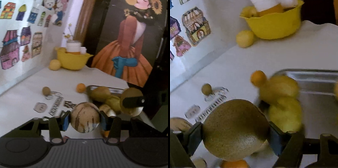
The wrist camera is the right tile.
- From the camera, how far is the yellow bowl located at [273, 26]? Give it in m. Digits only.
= 0.431
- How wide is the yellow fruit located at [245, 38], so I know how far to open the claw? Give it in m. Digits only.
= 0.063
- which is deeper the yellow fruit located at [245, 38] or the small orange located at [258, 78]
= yellow fruit
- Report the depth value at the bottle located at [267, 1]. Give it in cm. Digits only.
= 42.3
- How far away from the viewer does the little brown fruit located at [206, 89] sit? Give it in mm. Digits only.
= 379
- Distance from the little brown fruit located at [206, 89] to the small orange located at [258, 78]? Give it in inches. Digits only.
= 5.0
